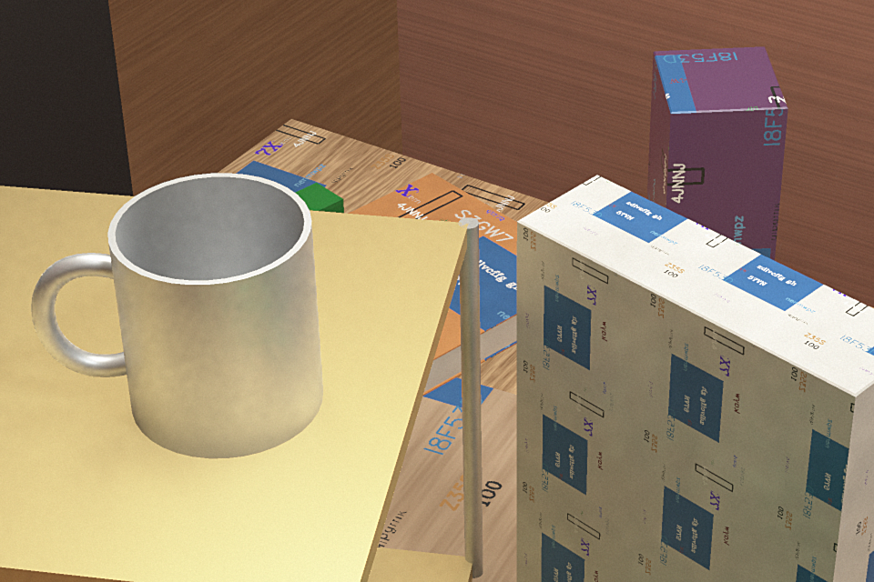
ok so the mug @ (206, 335) and point (528, 86), which one is further away from the camera in this shot
Tell me briefly.
Answer: Comparing point (528, 86) and the mug @ (206, 335), the more distant object is point (528, 86).
distance camera point (106, 222)
Tell me briefly.
Answer: Seen from the camera, point (106, 222) lies at a depth of 101.3 centimeters.
What's the as-the-crow-flies distance from point (845, 133) to point (106, 222)? Tell me briefly.
Answer: The distance separating point (845, 133) and point (106, 222) is roughly 66.1 centimeters.
For this image, determine the depth of point (673, 562). Tell me briefly.
Answer: The camera sees point (673, 562) at a depth of 93.4 centimeters.
In this image, is point (770, 581) over 200 centimeters away from the camera? Write 1 for yes and 0 for no.
Answer: 0
